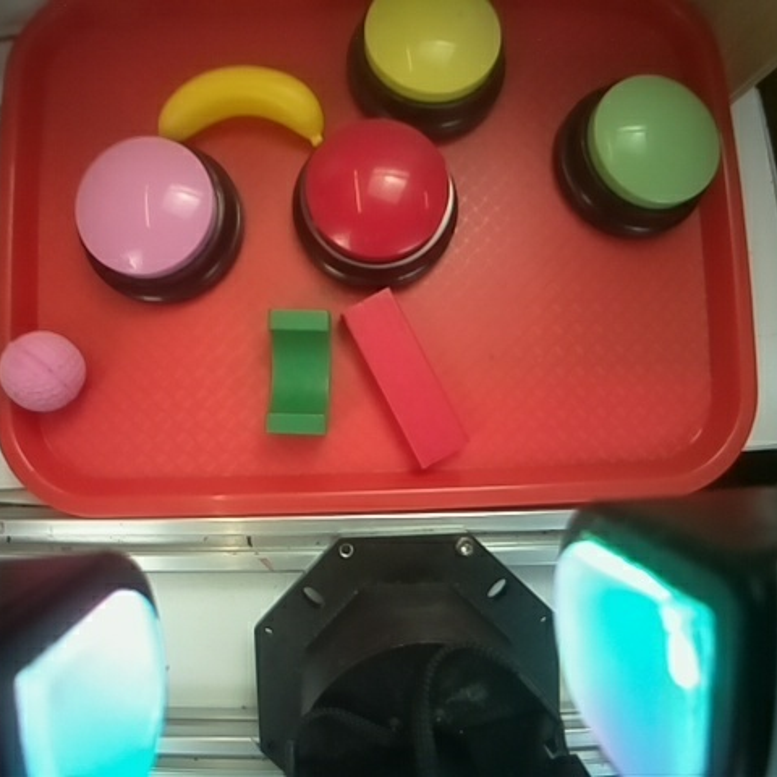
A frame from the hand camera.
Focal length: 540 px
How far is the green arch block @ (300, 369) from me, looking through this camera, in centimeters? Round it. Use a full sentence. Measured from the camera, the green arch block @ (300, 369) is 27 cm away.
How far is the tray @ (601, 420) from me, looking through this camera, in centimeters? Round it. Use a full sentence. Measured from the camera, the tray @ (601, 420) is 29 cm away.
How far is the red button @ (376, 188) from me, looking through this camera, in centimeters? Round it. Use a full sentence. Measured from the camera, the red button @ (376, 188) is 25 cm away.
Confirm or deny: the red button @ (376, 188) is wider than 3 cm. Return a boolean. True
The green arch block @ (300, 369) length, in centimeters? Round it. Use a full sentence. From one end to the other, the green arch block @ (300, 369) is roughly 6 cm.
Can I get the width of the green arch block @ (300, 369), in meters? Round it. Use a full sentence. For the green arch block @ (300, 369), the width is 0.03 m.
